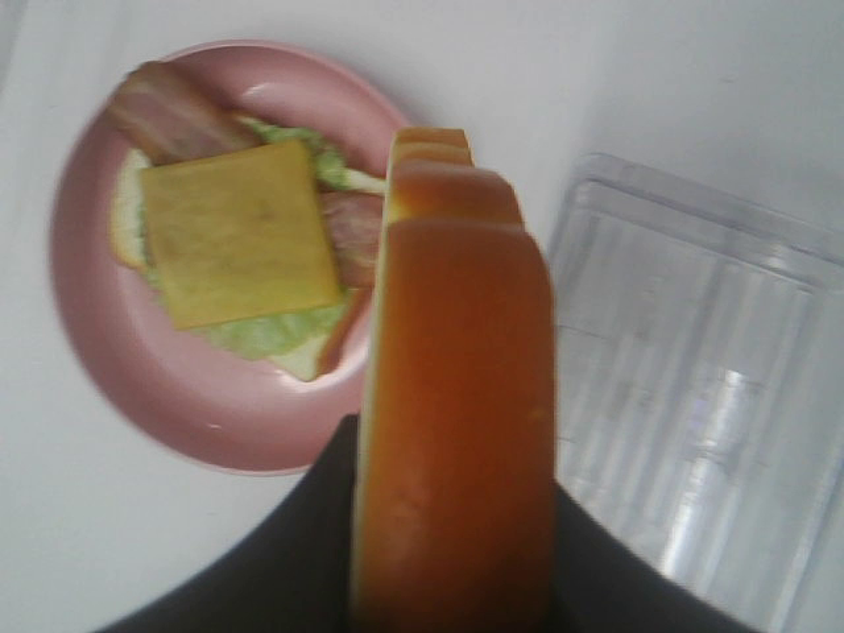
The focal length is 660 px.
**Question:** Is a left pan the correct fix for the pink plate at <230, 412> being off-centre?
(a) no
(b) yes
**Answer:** b

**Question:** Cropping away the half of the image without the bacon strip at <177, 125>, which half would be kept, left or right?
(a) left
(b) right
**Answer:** a

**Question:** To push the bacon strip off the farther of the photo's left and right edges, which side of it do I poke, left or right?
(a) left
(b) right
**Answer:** a

